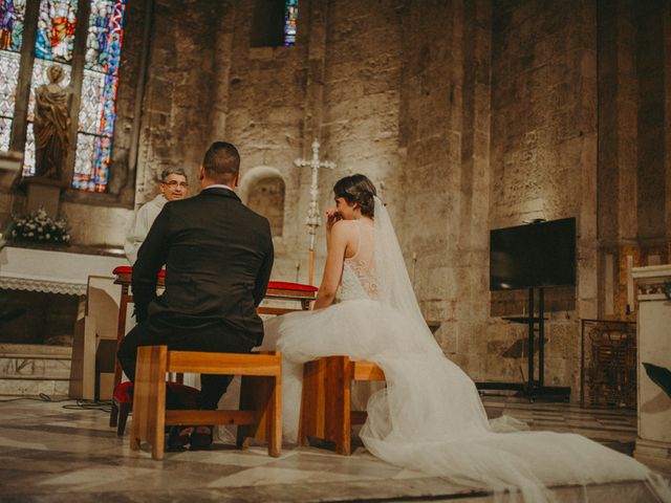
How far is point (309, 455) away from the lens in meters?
3.56

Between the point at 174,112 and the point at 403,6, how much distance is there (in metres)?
4.22

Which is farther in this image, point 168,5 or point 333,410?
point 168,5

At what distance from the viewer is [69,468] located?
2.82 metres

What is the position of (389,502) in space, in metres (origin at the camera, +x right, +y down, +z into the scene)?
(0.19, 0.87, 2.54)

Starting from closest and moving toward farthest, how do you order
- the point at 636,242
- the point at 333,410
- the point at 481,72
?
1. the point at 333,410
2. the point at 636,242
3. the point at 481,72

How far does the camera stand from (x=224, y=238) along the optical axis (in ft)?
11.5

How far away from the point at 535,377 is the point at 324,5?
728 centimetres

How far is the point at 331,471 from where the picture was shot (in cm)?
306

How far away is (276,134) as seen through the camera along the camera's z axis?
12.6 m

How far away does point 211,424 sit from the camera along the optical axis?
143 inches

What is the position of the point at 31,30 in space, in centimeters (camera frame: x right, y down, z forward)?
(-497, -361, 1200)

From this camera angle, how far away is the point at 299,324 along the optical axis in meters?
4.00

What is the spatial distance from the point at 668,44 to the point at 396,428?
8.13 m

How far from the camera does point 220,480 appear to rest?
8.96 feet

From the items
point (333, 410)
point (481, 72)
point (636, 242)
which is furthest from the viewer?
point (481, 72)

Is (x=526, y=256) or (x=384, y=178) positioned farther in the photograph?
(x=384, y=178)

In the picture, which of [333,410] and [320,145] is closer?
[333,410]

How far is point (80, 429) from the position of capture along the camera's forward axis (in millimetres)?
4340

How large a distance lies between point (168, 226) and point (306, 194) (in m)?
8.80

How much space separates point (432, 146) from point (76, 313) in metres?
5.95

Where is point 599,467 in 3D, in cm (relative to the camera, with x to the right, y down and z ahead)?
(110, 90, 305)

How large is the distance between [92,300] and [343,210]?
144 inches
